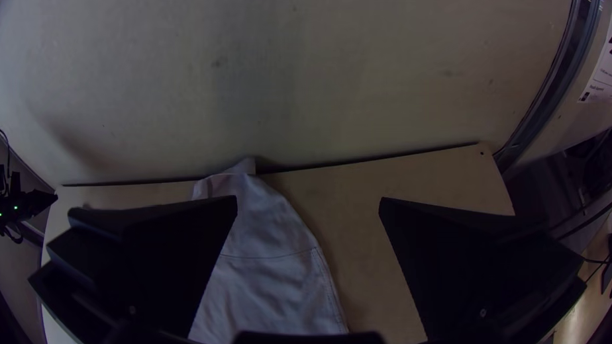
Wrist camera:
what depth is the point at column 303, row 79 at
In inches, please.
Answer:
Roughly 8.6 inches.
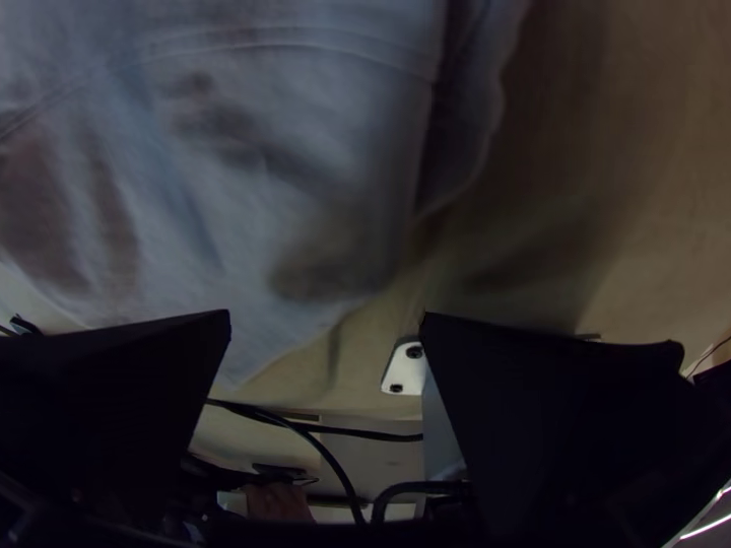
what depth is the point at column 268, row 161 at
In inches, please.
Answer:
Roughly 3.3 inches.
